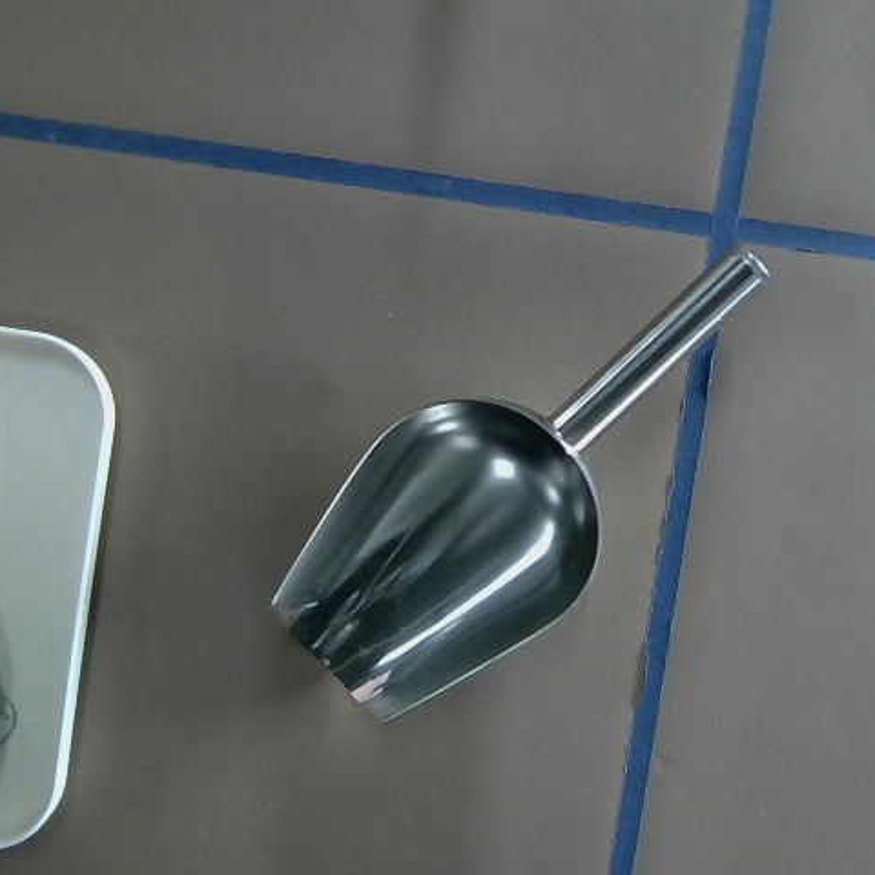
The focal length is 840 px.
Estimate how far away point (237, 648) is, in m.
0.37
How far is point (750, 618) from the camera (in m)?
0.36
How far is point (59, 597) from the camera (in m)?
0.36
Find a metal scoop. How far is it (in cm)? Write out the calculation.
Position in the image: (452, 545)
Endpoints: (329, 666), (744, 251)
Apparent size = sqrt((744 - 329)^2 + (666 - 251)^2) = 587 px
Actual size: about 23.5 cm
Distance = focal length * actual size / apparent size = 840 * 23.5 / 587 = 33.6 cm
